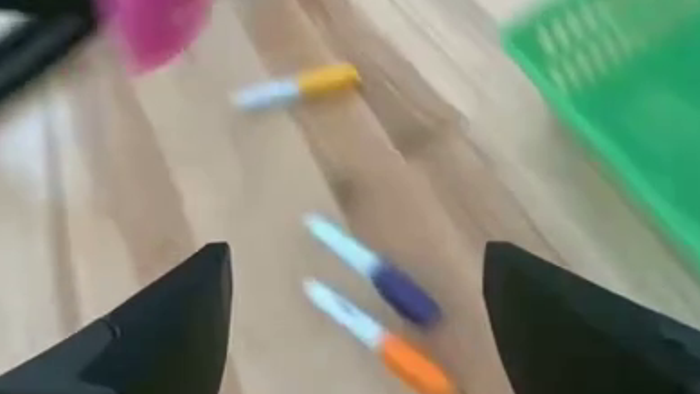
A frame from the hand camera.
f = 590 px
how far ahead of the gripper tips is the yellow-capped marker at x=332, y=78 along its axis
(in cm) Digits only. 25.5
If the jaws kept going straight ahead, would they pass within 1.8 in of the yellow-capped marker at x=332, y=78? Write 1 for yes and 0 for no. 1
